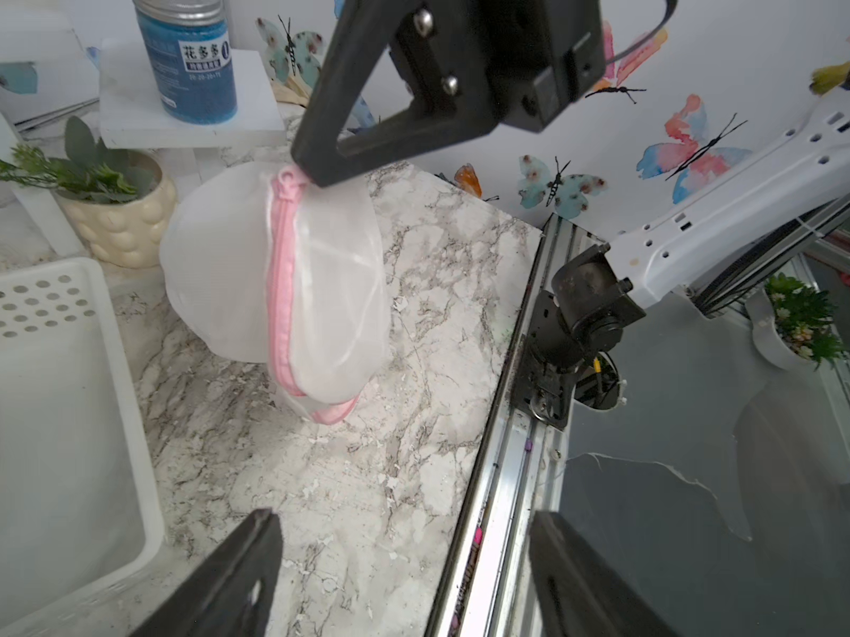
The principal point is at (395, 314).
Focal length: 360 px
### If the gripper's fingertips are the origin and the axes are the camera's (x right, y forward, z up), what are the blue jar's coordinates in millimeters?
(-165, 173, 260)

